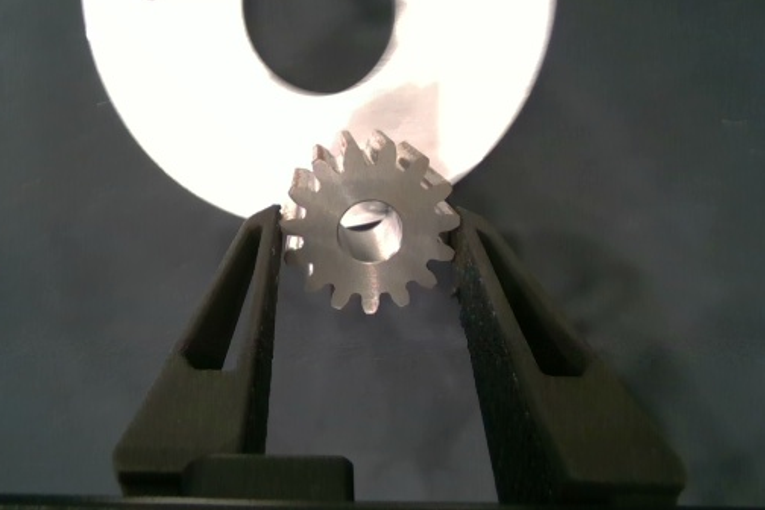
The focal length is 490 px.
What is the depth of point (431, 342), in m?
0.19
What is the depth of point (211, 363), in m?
0.09
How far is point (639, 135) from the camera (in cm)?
16.5
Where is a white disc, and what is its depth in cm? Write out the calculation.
Position in the image: (226, 126)
Endpoints: (107, 91), (528, 91)
Apparent size = 528 − 107 = 421 px
Real size ≈ 13.1 cm
Distance from the camera = focal length × real size / apparent size = 490 × 13.1 / 421 = 15.2 cm
